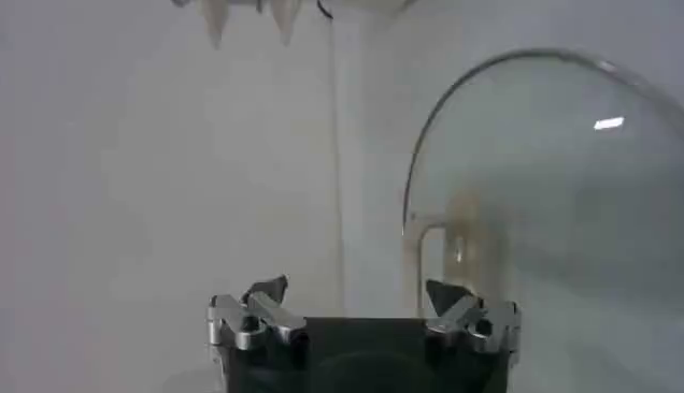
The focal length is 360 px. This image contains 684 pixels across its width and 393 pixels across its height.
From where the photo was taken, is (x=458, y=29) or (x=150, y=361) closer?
(x=458, y=29)

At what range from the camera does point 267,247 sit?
651 mm

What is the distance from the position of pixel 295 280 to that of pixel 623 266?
1.827 feet

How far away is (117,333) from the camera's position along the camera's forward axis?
602 millimetres

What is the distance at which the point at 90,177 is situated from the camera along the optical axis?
0.567 meters

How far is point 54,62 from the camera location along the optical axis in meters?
0.538

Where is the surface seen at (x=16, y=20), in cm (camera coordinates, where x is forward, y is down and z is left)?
(52.0, -25.9, 48.0)

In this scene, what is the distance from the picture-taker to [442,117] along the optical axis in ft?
1.042

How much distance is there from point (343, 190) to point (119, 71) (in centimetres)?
41.5

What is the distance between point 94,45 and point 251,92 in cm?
24.6

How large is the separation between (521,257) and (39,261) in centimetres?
68.9

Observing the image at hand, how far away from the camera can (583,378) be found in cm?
20.9

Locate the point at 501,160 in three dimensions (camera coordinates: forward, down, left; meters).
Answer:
(0.253, -0.026, -0.114)

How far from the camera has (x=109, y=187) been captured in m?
0.576

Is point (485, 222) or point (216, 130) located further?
point (216, 130)

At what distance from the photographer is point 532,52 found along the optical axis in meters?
0.217

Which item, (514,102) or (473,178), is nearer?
(514,102)

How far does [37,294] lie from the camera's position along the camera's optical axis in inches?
22.26

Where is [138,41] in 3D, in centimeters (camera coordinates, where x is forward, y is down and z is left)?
(56.6, -25.1, 32.9)

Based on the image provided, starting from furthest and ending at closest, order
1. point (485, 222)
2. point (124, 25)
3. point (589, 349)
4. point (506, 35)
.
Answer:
point (124, 25), point (485, 222), point (506, 35), point (589, 349)

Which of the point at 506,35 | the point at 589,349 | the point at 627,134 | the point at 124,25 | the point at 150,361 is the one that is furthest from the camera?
the point at 150,361

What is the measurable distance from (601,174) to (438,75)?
0.563 feet

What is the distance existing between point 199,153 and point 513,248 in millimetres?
522
